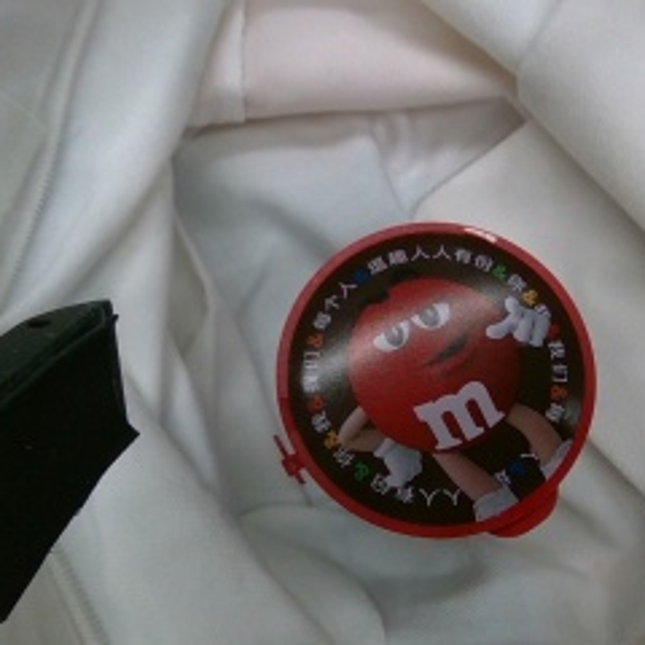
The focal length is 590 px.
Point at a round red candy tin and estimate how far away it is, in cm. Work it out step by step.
Location: (436, 356)
Edge pixels: (278, 380), (592, 380)
Span in pixels = 592 - 278 = 314 px
Actual span ~ 6.2 cm
Depth = focal length * actual span / span in pixels = 590 * 6.2 / 314 = 11.6 cm
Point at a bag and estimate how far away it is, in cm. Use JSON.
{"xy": [157, 149], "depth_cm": 16.0}
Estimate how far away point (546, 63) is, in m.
0.166
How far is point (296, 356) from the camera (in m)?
0.117
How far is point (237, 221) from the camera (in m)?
0.203
